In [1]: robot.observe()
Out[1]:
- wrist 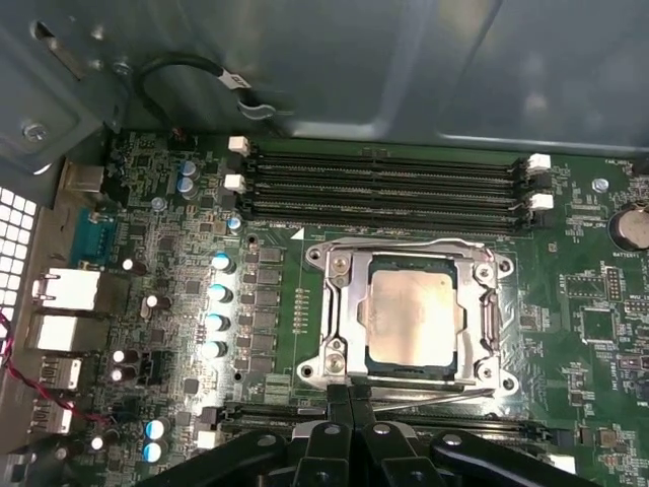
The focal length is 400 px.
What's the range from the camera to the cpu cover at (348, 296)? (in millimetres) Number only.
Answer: 190
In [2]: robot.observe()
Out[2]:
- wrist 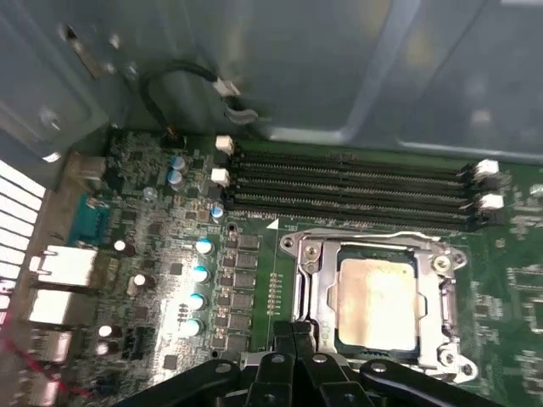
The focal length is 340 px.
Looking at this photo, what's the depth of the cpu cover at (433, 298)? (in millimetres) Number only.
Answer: 171
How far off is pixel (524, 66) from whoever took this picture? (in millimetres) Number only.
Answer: 136
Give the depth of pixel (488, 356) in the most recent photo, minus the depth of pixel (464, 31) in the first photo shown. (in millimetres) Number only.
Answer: 30
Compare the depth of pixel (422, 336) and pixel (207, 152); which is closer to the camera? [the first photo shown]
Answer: pixel (422, 336)
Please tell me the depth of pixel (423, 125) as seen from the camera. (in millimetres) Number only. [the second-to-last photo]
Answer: 199
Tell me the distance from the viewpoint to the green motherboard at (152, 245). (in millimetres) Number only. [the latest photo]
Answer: 185
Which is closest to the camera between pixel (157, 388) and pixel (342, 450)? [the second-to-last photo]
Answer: pixel (342, 450)
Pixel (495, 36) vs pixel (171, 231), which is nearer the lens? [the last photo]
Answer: pixel (495, 36)
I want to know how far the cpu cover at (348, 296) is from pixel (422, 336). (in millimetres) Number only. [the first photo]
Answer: 38
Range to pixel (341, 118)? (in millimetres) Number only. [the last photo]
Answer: 187
